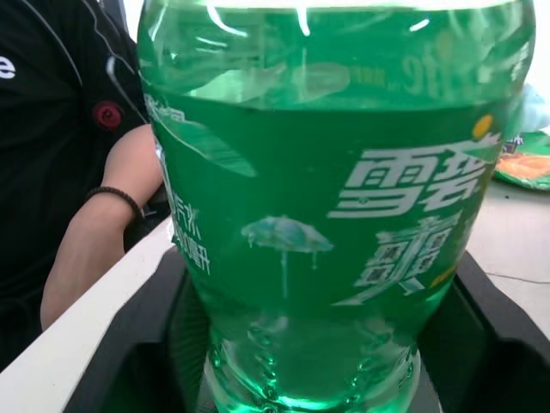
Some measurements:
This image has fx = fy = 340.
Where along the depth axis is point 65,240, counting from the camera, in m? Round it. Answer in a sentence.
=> Its depth is about 0.41 m.
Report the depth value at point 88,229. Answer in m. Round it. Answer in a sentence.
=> That's 0.41 m.
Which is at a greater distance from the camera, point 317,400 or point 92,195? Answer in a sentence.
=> The more distant is point 92,195.
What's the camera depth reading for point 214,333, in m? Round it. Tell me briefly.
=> 0.07 m or so.
